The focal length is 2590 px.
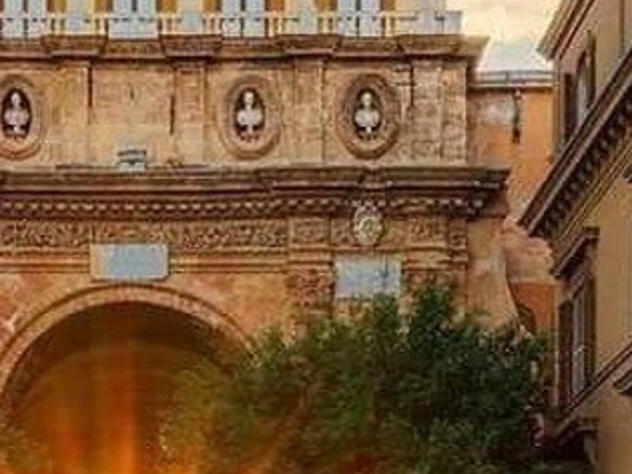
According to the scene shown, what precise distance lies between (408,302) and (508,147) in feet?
13.2

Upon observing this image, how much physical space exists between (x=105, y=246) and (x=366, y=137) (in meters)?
5.26

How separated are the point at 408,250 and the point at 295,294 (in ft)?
7.29

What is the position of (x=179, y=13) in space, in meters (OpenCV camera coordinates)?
(-2.58, -4.24, 48.89)

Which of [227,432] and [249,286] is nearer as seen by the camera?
[227,432]

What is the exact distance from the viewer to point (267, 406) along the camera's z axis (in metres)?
40.6

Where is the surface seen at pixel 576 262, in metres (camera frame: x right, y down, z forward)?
(3.90, 0.37, 39.17)

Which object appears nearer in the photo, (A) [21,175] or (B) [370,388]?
(B) [370,388]

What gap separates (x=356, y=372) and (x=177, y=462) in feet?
11.2

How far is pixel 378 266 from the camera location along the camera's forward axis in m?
47.9

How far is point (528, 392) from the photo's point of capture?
40545mm

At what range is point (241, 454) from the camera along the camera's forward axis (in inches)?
1586

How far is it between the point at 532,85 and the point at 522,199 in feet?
7.20

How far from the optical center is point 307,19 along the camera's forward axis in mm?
48586

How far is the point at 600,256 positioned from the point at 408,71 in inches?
471

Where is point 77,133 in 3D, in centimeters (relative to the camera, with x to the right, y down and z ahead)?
(-444, -192, 4800)

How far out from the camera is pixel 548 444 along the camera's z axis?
40424 millimetres

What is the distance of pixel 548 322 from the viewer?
49.2 metres

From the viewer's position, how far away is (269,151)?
48.3m

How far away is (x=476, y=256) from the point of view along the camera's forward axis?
48.4 m

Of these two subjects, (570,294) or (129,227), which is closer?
(570,294)
